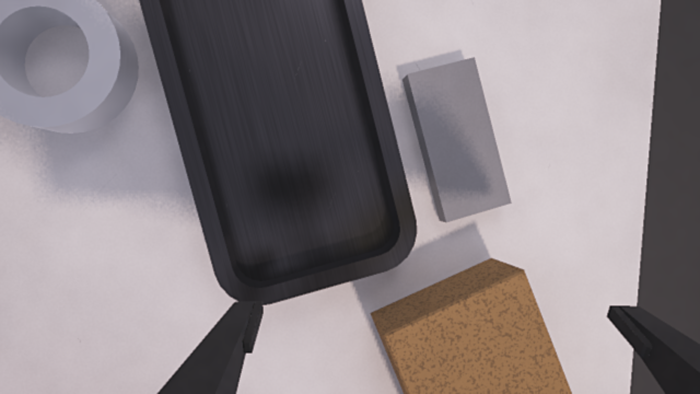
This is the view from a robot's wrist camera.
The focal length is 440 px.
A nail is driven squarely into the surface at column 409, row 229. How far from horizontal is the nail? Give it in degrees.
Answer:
90
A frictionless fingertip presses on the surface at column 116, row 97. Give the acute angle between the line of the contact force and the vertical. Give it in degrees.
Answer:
90
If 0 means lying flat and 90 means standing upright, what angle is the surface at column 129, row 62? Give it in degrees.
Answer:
90
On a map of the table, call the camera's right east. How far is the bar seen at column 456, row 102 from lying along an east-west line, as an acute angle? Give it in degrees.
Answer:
75
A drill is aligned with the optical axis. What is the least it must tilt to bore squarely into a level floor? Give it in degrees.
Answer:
7
